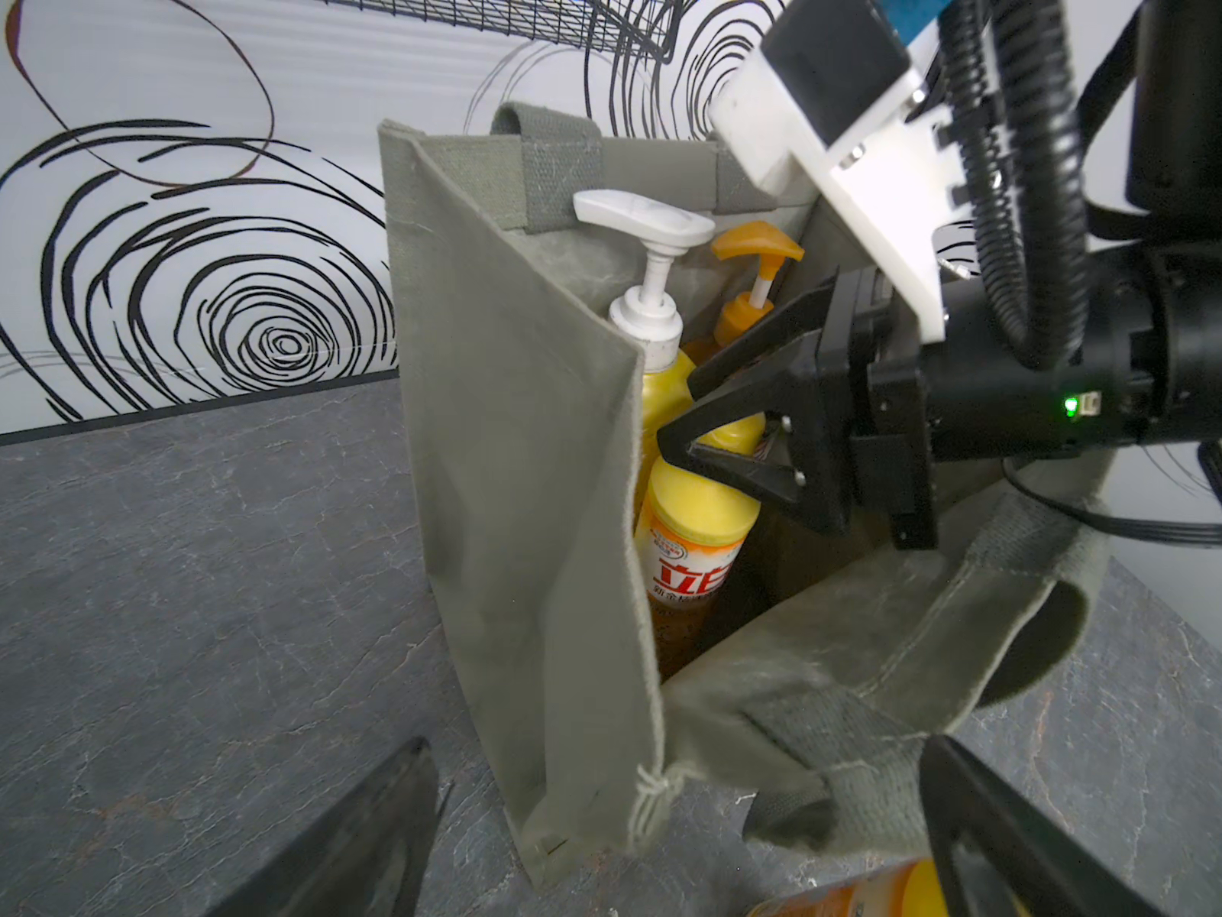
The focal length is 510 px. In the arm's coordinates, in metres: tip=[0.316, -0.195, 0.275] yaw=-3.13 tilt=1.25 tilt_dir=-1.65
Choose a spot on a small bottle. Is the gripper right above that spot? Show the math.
Small bottle: at (668, 227)
Spot straight below the gripper: (562, 912)
Error right in the picture ~ -0.006 m (measured in the arm's xy plane; from this camera angle, the point appears right of the landing spot)
Error up in the picture ~ 0.172 m
Picture right, in the arm's axes = (cos(yaw), sin(yaw)) = (cos(-3.13), sin(-3.13)) = (-1.000, -0.012)
Picture up, in the arm's axes = (-sin(yaw), cos(yaw)) = (0.012, -1.000)
Move = error right * picture right + error up * picture up = -0.006 * (-1.000, -0.012) + 0.172 * (0.012, -1.000) = (0.008, -0.172) m
Goal = tip + move = (0.316, -0.195) + (0.008, -0.172) = (0.324, -0.367) m
Distance to move = sqrt(0.008**2 + (-0.172)**2) = 0.172 m
Lined up (within 0.02 m)? 0.172 >= 0.02, so no
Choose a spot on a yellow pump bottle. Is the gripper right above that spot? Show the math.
Yellow pump bottle: at (760, 240)
Spot straight below the gripper: (562, 912)
Error right in the picture ~ 0.045 m
Error up in the picture ~ 0.224 m
Picture right, in the arm's axes = (cos(yaw), sin(yaw)) = (cos(-3.13), sin(-3.13)) = (-1.000, -0.012)
Picture up, in the arm's axes = (-sin(yaw), cos(yaw)) = (0.012, -1.000)
Move = error right * picture right + error up * picture up = 0.045 * (-1.000, -0.012) + 0.224 * (0.012, -1.000) = (-0.042, -0.225) m
Goal = tip + move = (0.316, -0.195) + (-0.042, -0.225) = (0.274, -0.420) m
Distance to move = sqrt((-0.042)**2 + (-0.225)**2) = 0.229 m
Lined up (within 0.02 m)? 0.229 >= 0.02, so no
